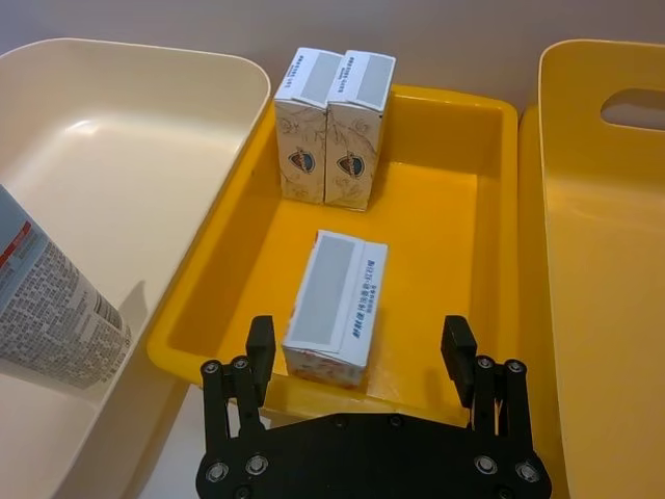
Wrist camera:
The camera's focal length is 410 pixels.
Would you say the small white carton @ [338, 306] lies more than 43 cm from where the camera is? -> no
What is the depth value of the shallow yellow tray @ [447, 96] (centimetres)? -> 30.9 cm
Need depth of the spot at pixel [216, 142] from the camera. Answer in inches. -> 15.2 in
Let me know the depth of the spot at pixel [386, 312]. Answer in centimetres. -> 28.6 cm
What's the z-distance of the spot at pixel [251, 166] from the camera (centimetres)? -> 27.0 cm
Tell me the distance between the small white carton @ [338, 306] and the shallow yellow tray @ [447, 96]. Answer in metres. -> 0.212 m
